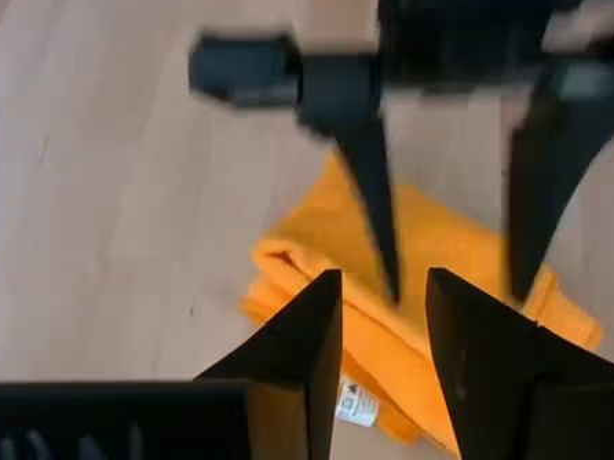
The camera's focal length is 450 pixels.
wrist view, how much up or down to line the jaws with the white tag? No need to be exact. Answer in a sentence.
Answer: In the wrist view, the vertical jog that puts the tool tip in line with the white tag is 117 mm down.
what depth is the white tag at
No need to be exact. Answer in a sentence.
Answer: Measured from the camera, the white tag is 233 mm away.
